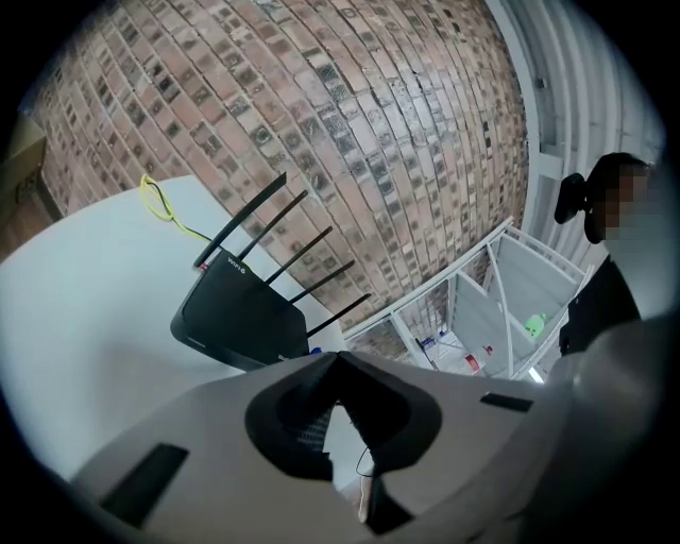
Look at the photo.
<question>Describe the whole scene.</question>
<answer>A gripper reaches over a white table holding a black electronic device and a yellow cable, beside a brick-patterned wall. White shelving with a few small colourful items stands beyond the table. A person with a blurred face is at the right side of the view.</answer>
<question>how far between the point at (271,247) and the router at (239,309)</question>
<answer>13.2 inches or so.</answer>
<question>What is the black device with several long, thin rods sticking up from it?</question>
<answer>It is a Wi-Fi router with several antennas.</answer>
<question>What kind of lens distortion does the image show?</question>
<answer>Strong fisheye curving, with dark corners.</answer>
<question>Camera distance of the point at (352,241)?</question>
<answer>It's roughly 23.5 inches from the lens.</answer>
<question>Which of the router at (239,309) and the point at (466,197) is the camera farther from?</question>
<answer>The point at (466,197), it's more distant.</answer>
